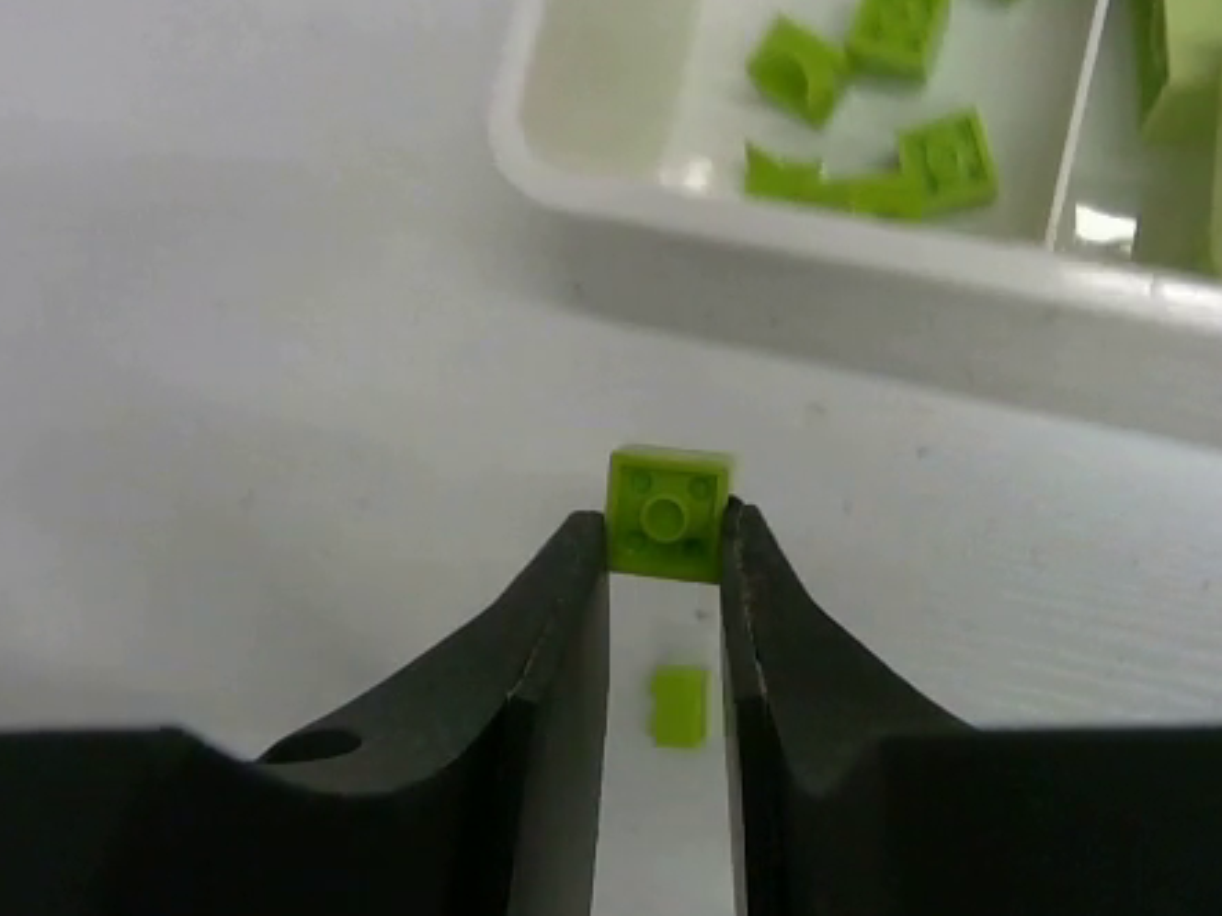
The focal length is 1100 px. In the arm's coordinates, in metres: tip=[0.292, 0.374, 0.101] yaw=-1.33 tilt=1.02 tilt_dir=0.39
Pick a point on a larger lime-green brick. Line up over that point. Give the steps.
Larger lime-green brick: pixel (666, 492)
Going straight down, the gripper lands at: (668, 532)
Offset right in the image ≈ 0.002 m
Offset up in the image ≈ 0.005 m
Image right, in the arm's axes = (cos(yaw), sin(yaw)) = (cos(-1.33), sin(-1.33)) = (0.238, -0.971)
Image up, in the arm's axes = (-sin(yaw), cos(yaw)) = (0.971, 0.238)
Move = offset right * image right + offset up * image up = 0.002 * (0.238, -0.971) + 0.005 * (0.971, 0.238) = (0.005, -0.001) m
Target = tip + move = (0.292, 0.374) + (0.005, -0.001) = (0.297, 0.373) m
Distance to move = sqrt(0.005^2 + (-0.001)^2) = 0.005 m
Lined up before the move (within 0.02 m)? 0.005 < 0.02, so yes
